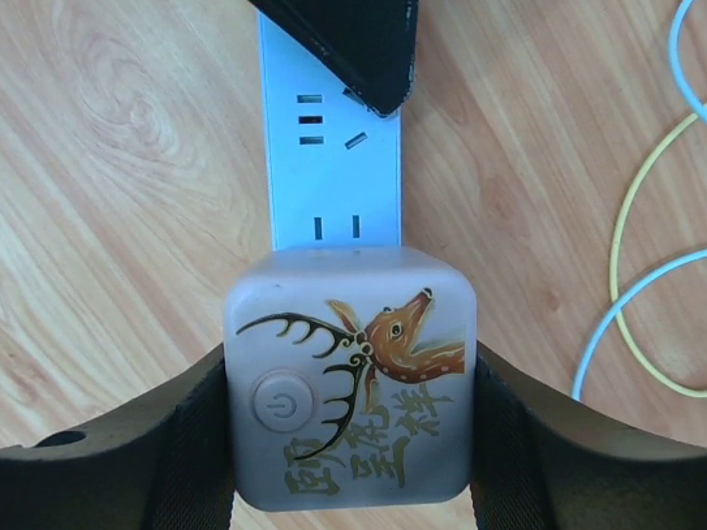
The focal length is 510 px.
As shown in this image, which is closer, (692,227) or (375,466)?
(375,466)

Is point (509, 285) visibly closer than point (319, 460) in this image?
No

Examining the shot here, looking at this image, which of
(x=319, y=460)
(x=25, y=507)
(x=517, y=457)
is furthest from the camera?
(x=319, y=460)

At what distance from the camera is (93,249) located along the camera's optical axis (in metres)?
0.194

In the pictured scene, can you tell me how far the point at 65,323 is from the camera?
0.200 m

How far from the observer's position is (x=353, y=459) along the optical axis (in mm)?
110

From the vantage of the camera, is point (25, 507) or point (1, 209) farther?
point (1, 209)

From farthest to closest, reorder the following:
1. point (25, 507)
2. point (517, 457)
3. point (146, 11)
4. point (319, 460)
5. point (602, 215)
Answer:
point (602, 215) > point (146, 11) > point (319, 460) > point (517, 457) > point (25, 507)

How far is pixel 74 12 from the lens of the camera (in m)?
0.175

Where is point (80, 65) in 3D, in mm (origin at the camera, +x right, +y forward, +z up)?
(-96, 179, 70)

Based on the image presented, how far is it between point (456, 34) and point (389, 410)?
0.458 ft

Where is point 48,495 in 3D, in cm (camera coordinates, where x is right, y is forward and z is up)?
(-3.1, 5.1, -2.4)

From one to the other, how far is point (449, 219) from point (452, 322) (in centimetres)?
9.7

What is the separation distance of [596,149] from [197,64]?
0.503 ft

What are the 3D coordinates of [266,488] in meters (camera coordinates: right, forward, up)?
(-0.019, 0.110, -0.050)

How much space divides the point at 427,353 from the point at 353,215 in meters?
0.066

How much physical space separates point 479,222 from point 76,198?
0.154 metres

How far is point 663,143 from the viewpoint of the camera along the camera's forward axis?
193 mm

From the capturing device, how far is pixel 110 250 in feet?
0.638

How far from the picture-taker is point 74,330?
0.201 m

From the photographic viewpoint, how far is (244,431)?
0.355 ft

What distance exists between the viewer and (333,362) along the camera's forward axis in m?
0.107

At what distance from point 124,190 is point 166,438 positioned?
0.443 feet
